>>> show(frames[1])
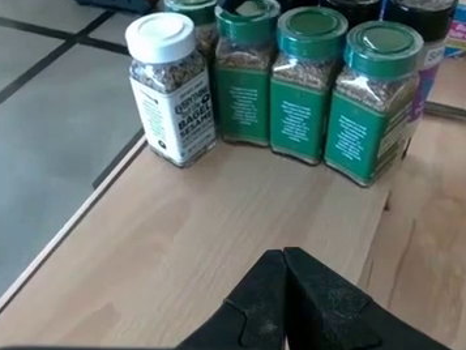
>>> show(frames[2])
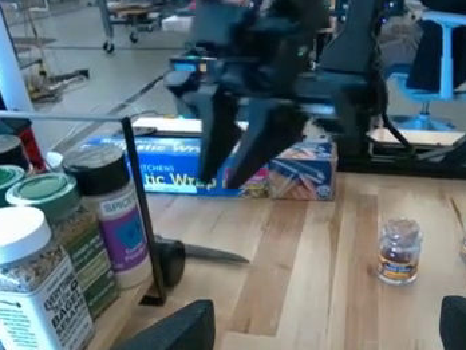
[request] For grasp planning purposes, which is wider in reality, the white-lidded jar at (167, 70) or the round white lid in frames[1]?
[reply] The white-lidded jar.
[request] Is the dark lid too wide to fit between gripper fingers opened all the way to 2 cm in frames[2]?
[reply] Yes.
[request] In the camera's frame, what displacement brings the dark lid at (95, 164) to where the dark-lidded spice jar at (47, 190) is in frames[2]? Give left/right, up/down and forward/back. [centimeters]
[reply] Left: 2.3 cm, down: 2.1 cm and back: 2.0 cm.
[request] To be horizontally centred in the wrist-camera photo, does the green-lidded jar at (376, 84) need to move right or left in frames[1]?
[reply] Left.
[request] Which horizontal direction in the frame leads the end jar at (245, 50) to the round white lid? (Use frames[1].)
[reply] Left.
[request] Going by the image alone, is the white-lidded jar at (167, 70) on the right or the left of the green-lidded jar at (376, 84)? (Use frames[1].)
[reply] Left.
